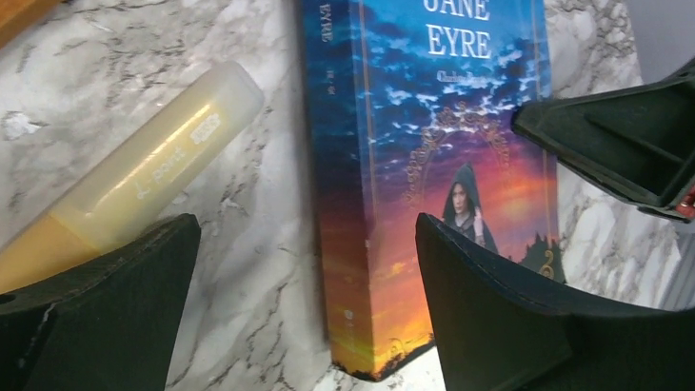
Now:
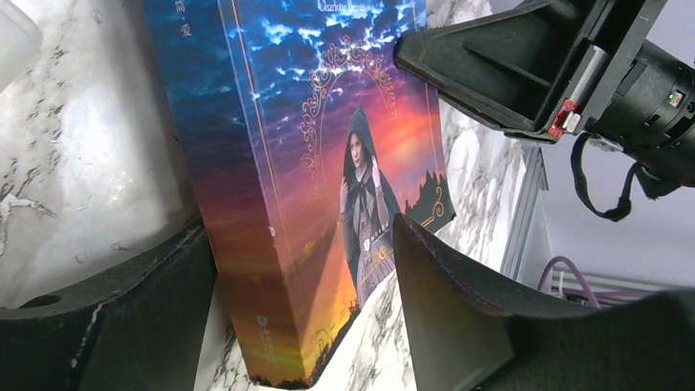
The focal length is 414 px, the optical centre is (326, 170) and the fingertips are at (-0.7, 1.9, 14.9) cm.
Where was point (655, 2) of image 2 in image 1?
out of view
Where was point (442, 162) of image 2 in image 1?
[557, 227]
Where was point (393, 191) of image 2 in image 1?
[496, 243]
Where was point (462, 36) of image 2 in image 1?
[584, 108]
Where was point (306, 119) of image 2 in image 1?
[412, 164]
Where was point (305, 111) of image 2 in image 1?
[412, 158]
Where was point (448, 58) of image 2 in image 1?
[568, 127]
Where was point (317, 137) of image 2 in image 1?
[421, 180]
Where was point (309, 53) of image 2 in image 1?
[424, 114]
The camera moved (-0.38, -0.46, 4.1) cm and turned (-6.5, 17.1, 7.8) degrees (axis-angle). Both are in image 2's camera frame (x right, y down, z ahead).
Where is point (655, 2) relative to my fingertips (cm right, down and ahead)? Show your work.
In image 1: out of view, so can't triangulate
Depth ≈ 19.3 cm
Right of the camera ≈ 15.6 cm
Down from the camera ≈ -8.0 cm
From the fingertips = (right, down, depth) − fingertips = (15.6, -8.0, 19.3) − (-0.7, 1.9, 14.9) = (16.3, -9.9, 4.4) cm
If I closed now, would that point be between the fingertips? no
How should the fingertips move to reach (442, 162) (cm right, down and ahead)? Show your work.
In image 1: (557, 227)
Lens distortion: small, but the shift is too small to rely on once the turn is undone
Depth ≈ 24.4 cm
Right of the camera = (x − centre x) × depth ÷ focal length = (442 − 326) × 24.4 ÷ 414 = 6.8 cm
Down from the camera = (y − centre y) × depth ÷ focal length = (162 − 170) × 24.4 ÷ 414 = -0.5 cm
From the fingertips = (right, down, depth) − fingertips = (6.8, -0.5, 24.4) − (-0.7, 1.9, 14.9) = (7.5, -2.4, 9.5) cm
If I closed now, would that point be between the fingertips? no
